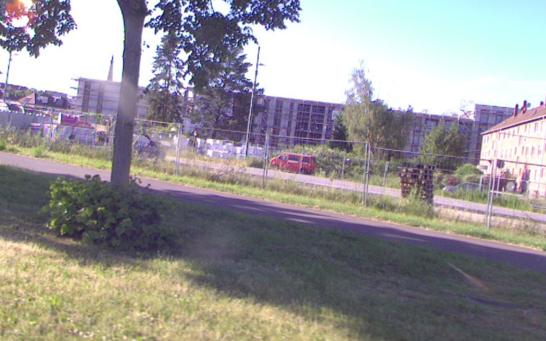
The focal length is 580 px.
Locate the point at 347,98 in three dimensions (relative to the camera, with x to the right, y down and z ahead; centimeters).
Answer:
(884, -833, 6947)

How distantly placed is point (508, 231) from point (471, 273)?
23.0ft

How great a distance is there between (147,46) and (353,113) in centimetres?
6137

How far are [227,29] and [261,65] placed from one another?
1406 inches

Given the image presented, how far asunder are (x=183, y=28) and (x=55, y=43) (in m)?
2.13

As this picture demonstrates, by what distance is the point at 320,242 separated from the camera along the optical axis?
33.5 feet

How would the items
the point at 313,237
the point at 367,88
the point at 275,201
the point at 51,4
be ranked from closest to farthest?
the point at 51,4
the point at 313,237
the point at 275,201
the point at 367,88

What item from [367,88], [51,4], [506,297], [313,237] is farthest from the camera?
[367,88]

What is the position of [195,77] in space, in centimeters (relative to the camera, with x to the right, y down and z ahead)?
(-137, -159, 1014)

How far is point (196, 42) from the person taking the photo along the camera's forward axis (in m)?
9.80

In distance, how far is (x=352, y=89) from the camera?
70.9 m

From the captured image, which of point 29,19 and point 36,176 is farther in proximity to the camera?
point 36,176

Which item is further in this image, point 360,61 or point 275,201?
point 360,61

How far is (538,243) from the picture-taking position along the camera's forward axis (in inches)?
544

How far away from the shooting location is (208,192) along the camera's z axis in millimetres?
17201

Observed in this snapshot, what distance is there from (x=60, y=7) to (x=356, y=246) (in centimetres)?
623

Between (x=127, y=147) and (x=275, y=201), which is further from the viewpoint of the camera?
(x=275, y=201)

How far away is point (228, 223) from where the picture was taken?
424 inches

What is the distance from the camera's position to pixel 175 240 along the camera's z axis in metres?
7.91

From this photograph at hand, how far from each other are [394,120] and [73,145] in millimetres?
48487

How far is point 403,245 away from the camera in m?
10.8

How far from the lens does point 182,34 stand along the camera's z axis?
9562 millimetres

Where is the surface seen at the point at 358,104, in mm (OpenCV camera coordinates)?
(9874, -7443, 68337)
